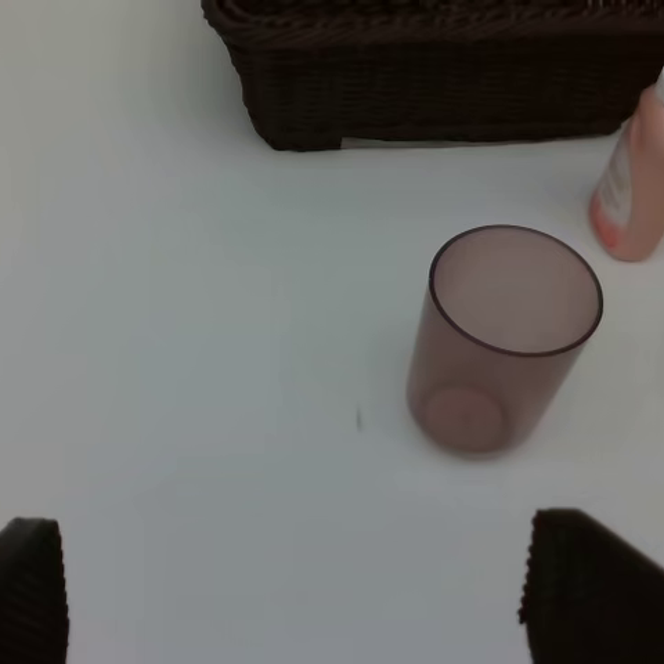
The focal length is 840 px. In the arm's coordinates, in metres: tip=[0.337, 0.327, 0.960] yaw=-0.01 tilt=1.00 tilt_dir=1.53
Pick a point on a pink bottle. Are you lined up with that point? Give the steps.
Pink bottle: at (643, 172)
Spot straight below the gripper: below the image
Gap right in the image ≈ 0.199 m
Gap up in the image ≈ 0.269 m
Image right, in the arm's axes = (cos(yaw), sin(yaw)) = (cos(-0.01), sin(-0.01)) = (1.000, -0.010)
Image up, in the arm's axes = (-sin(yaw), cos(yaw)) = (0.010, 1.000)
Move = gap right * image right + gap up * image up = 0.199 * (1.000, -0.010) + 0.269 * (0.010, 1.000) = (0.202, 0.267) m
Goal = tip + move = (0.337, 0.327) + (0.202, 0.267) = (0.539, 0.594) m
Length of the move = sqrt(0.202^2 + 0.267^2) = 0.335 m
Lined up (within 0.02 m)? 0.335 >= 0.02, so no
